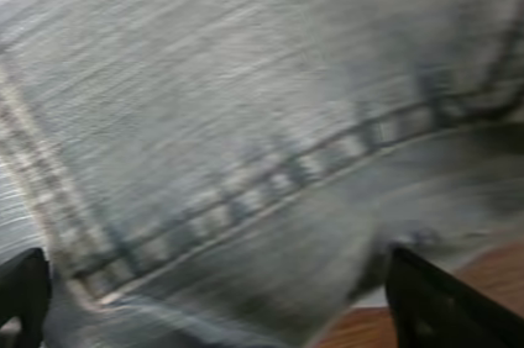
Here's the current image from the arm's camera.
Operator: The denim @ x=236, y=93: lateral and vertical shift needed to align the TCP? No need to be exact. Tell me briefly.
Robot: Move 1 cm right and 2 cm up.
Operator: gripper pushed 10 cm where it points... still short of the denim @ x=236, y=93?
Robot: no
